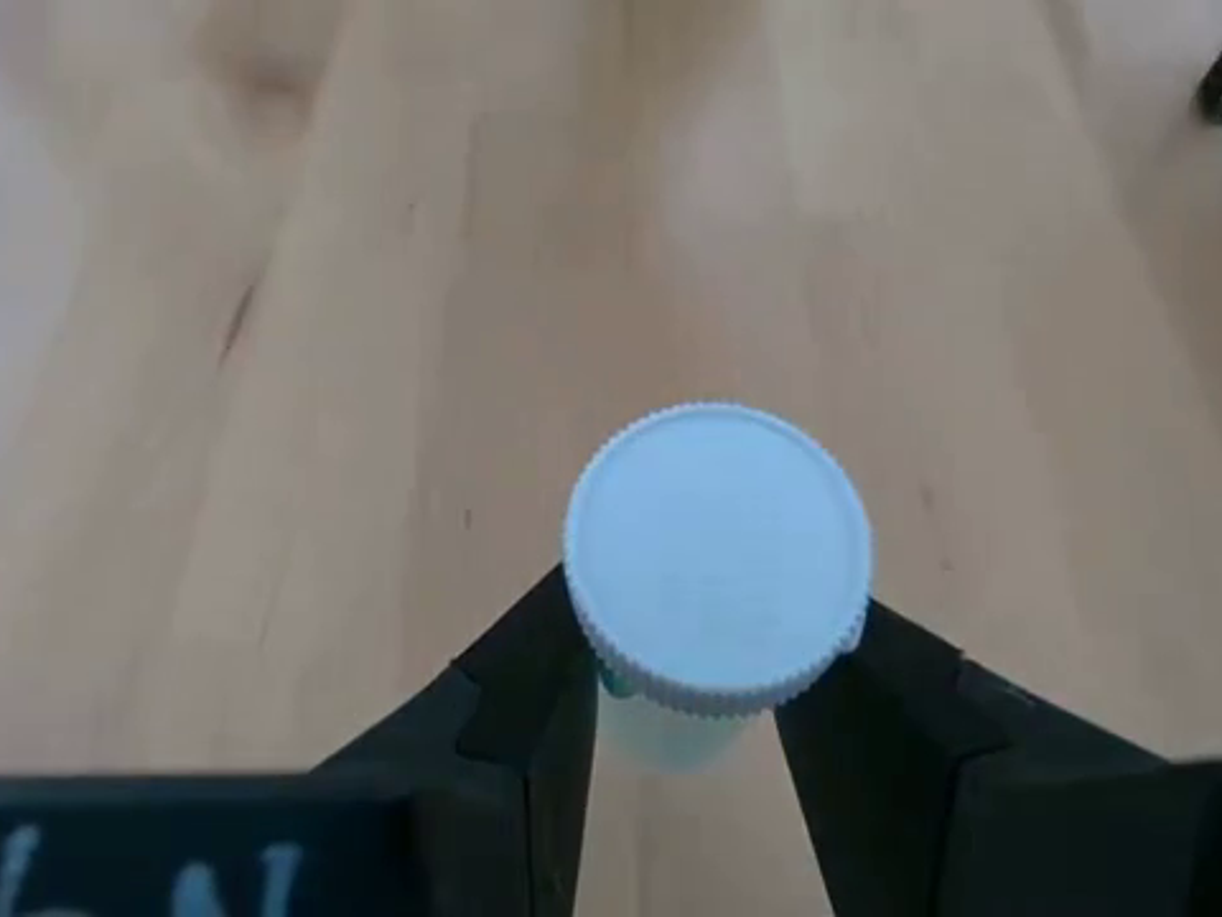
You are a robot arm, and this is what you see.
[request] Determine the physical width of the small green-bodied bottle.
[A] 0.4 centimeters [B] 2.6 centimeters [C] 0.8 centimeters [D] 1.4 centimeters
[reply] B
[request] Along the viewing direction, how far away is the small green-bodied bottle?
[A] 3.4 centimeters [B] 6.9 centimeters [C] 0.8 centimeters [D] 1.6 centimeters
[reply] B
